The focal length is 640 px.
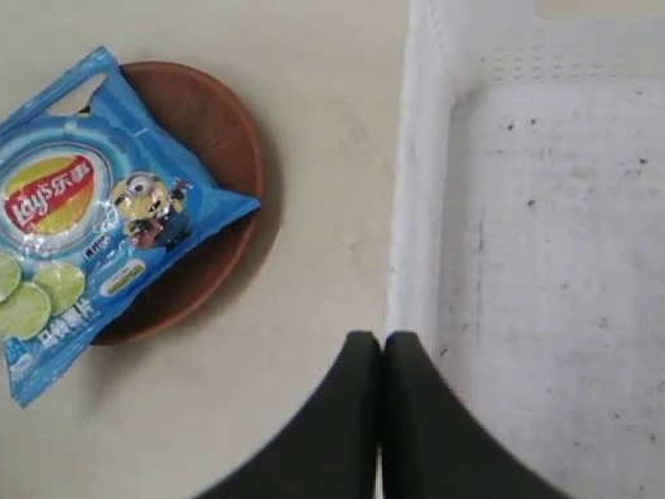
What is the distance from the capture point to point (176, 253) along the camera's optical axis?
298mm

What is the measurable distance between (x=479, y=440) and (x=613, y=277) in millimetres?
230

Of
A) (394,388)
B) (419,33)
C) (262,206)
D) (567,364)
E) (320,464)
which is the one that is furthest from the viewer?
(262,206)

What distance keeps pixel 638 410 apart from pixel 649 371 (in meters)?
0.02

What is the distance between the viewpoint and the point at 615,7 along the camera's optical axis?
1.005ft

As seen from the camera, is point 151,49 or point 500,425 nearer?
point 500,425

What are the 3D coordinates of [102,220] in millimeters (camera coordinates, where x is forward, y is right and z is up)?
(301, -105, 13)

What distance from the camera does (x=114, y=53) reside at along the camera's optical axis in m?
0.38

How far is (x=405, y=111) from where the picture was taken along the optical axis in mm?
234

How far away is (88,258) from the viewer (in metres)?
0.30

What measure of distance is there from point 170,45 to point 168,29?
0.036ft

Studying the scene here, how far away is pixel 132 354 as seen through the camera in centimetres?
32.7

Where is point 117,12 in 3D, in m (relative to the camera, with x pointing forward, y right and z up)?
(0.385, -0.127, 0.140)

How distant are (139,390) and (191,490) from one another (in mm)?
53

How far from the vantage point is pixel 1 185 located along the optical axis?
1.029 ft

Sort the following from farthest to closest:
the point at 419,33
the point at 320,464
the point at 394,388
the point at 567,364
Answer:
the point at 567,364, the point at 419,33, the point at 394,388, the point at 320,464

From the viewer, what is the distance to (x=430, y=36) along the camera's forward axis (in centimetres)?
25.3

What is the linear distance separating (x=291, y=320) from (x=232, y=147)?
0.308 ft

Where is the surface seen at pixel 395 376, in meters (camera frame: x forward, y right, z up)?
(0.098, 0.010, -0.019)

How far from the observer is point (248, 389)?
1.015 ft

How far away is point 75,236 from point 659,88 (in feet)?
0.92

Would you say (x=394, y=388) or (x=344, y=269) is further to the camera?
(x=344, y=269)

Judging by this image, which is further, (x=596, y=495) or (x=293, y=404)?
(x=293, y=404)
